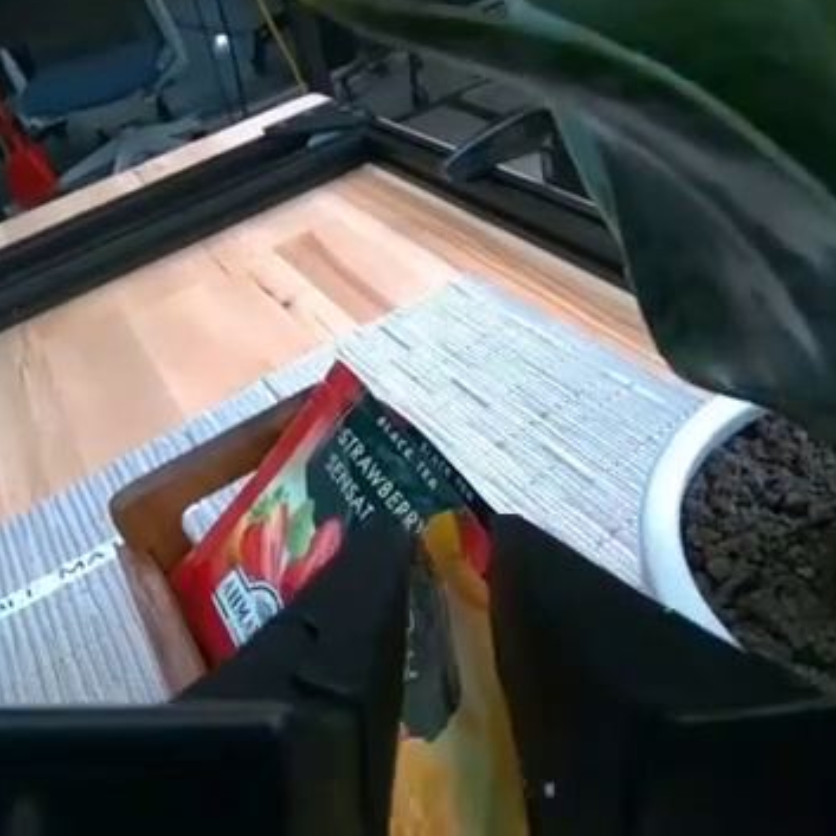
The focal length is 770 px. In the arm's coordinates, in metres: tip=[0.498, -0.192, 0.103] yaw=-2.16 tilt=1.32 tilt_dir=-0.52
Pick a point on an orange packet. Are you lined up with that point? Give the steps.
Orange packet: at (448, 692)
Going straight down, the gripper lands: below the image
Error right in the image ~ -0.008 m
Error up in the image ~ -0.006 m (measured in the arm's xy plane; from this camera angle, the point appears above the landing spot)
Image right, in the arm's axes = (cos(yaw), sin(yaw)) = (cos(-2.16), sin(-2.16)) = (-0.556, -0.831)
Image up, in the arm's axes = (-sin(yaw), cos(yaw)) = (0.831, -0.556)
Move = error right * image right + error up * image up = -0.008 * (-0.556, -0.831) + (-0.006) * (0.831, -0.556) = (-0.001, 0.010) m
Goal = tip + move = (0.498, -0.192) + (-0.001, 0.010) = (0.497, -0.182) m
Distance to move = sqrt((-0.001)**2 + 0.010**2) = 0.010 m
Lined up (within 0.02 m)? 0.010 < 0.02, so yes
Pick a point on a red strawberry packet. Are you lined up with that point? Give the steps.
Red strawberry packet: at (301, 529)
Going straight down, the gripper lands: below the image
Error right in the image ~ -0.042 m
Error up in the image ~ 0.051 m
Image right, in the arm's axes = (cos(yaw), sin(yaw)) = (cos(-2.16), sin(-2.16)) = (-0.556, -0.831)
Image up, in the arm's axes = (-sin(yaw), cos(yaw)) = (0.831, -0.556)
Move = error right * image right + error up * image up = -0.042 * (-0.556, -0.831) + 0.051 * (0.831, -0.556) = (0.066, 0.007) m
Goal = tip + move = (0.498, -0.192) + (0.066, 0.007) = (0.564, -0.185) m
Distance to move = sqrt(0.066**2 + 0.007**2) = 0.066 m
Lined up (within 0.02 m)? 0.066 >= 0.02, so no
